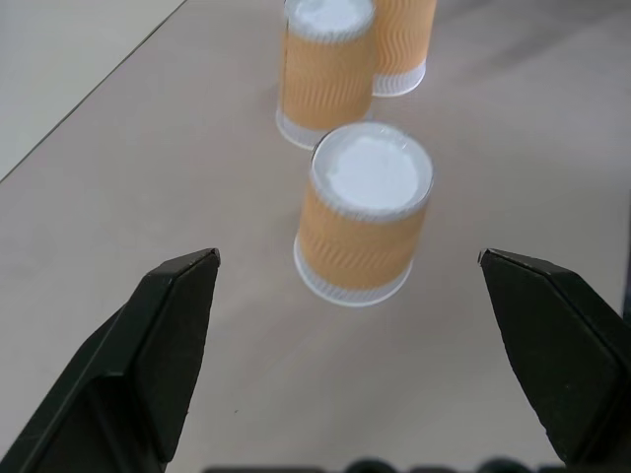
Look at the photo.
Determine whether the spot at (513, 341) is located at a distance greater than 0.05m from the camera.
yes

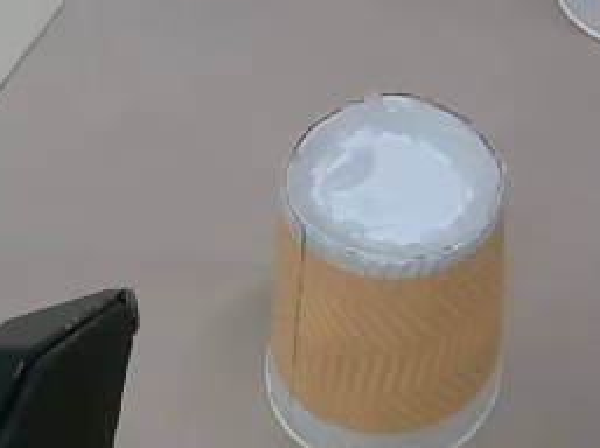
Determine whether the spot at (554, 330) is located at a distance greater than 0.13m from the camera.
yes

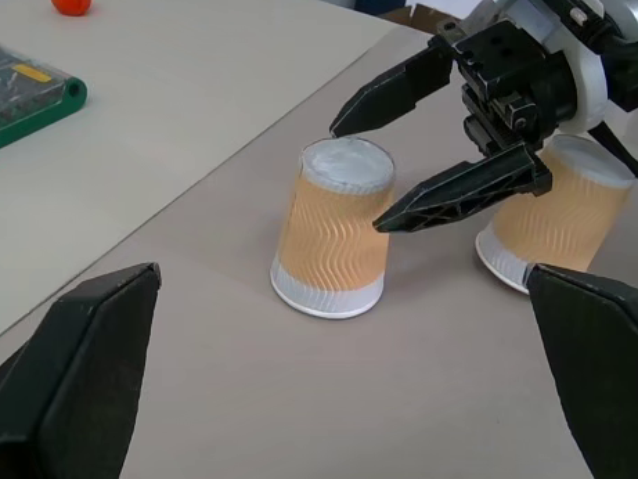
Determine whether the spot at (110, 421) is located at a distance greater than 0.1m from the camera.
no

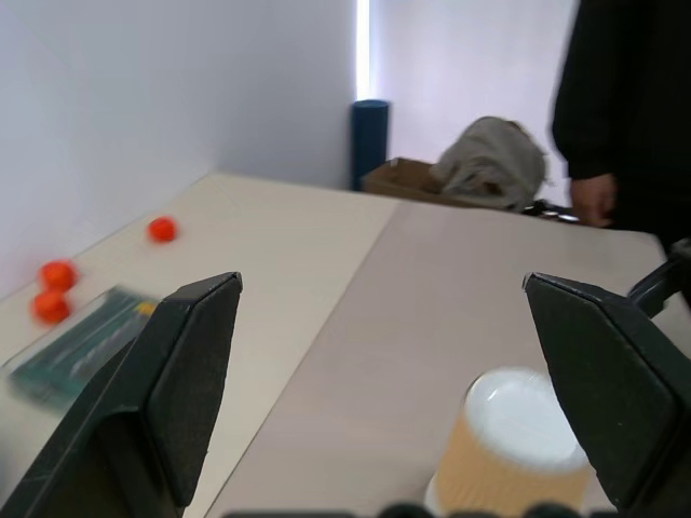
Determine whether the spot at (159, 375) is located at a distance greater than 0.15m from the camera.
no

